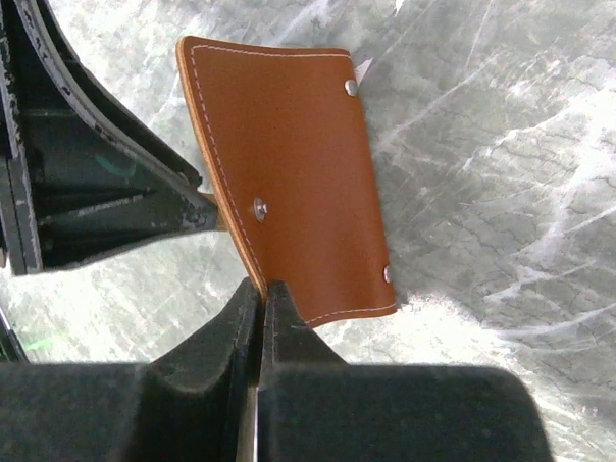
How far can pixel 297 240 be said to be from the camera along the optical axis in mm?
149

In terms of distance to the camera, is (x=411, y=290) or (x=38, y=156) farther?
(x=411, y=290)

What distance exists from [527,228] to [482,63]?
0.057m

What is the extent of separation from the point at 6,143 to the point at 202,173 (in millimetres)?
114

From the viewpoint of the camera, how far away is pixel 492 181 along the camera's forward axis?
153mm

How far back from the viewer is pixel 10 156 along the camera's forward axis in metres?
0.138

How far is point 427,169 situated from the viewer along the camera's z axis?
16.6 centimetres

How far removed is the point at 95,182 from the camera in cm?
16.7

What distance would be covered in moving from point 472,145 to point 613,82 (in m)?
0.042

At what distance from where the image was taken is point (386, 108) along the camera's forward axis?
17.4 centimetres

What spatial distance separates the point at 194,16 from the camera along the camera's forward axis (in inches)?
9.27

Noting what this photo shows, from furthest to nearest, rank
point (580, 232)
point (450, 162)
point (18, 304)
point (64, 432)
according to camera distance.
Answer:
point (18, 304), point (450, 162), point (580, 232), point (64, 432)

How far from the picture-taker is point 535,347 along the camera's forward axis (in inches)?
5.92

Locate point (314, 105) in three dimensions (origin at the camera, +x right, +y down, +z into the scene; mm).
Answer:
(2, -46, 162)

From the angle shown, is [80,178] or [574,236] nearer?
[574,236]

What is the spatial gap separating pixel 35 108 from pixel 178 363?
115mm

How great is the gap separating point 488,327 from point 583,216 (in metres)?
0.048

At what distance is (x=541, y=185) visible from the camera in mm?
144

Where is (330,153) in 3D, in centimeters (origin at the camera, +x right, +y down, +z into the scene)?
(0.8, -2.9, 16.5)

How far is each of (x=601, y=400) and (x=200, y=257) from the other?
0.636ft

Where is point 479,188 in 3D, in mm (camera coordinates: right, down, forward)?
(59, -15, 156)

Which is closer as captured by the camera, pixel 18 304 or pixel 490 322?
pixel 490 322

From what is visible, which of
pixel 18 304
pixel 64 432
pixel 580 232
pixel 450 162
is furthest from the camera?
pixel 18 304
